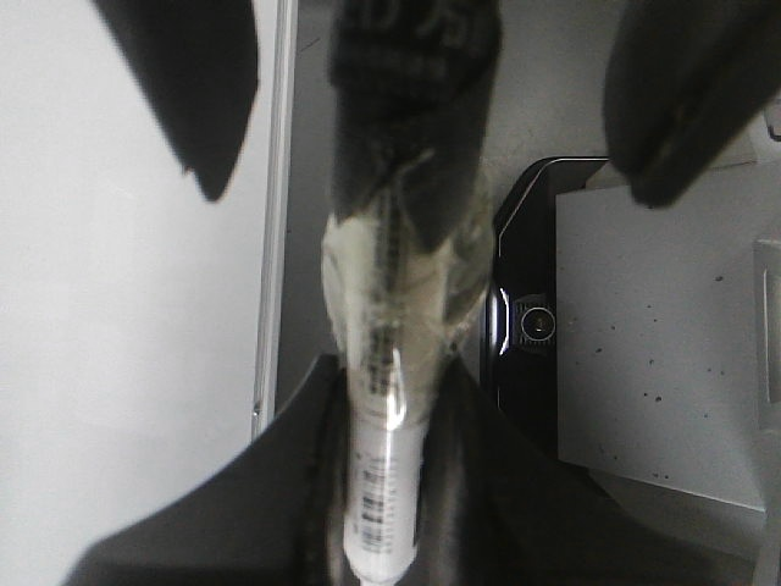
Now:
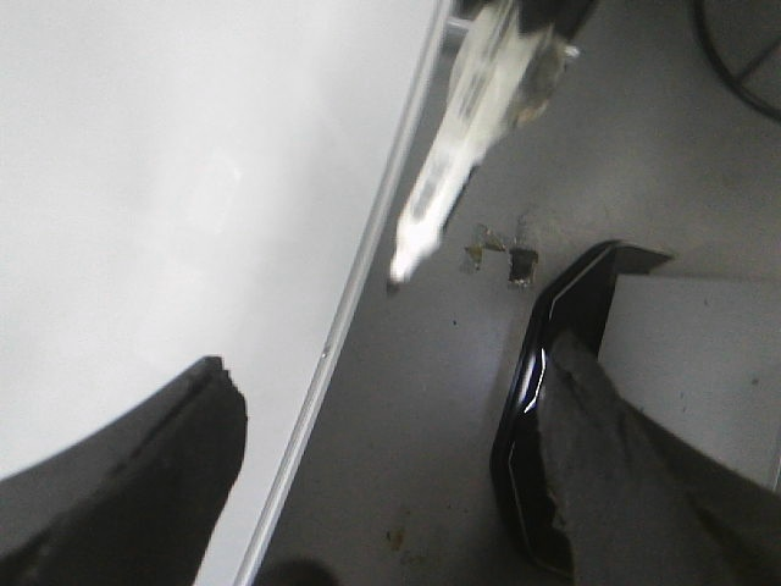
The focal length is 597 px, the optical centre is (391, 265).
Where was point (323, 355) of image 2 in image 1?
[255, 414]
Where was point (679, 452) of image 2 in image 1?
on the gripper
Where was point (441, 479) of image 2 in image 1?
hidden
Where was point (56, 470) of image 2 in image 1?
on the gripper
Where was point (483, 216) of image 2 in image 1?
hidden
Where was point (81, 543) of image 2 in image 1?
on the gripper
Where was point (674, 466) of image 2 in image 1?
on the gripper
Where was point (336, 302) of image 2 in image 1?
[253, 345]
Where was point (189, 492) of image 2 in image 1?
on the gripper
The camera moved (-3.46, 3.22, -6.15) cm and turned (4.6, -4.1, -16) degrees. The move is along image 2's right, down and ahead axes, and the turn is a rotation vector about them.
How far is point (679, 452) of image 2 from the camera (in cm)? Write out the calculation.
In image 1: it moves with the camera, so can't triangulate
Estimated depth: about 8.0 cm
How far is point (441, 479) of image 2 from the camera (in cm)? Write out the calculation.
In image 1: hidden, so can't triangulate
Estimated depth: about 106.2 cm
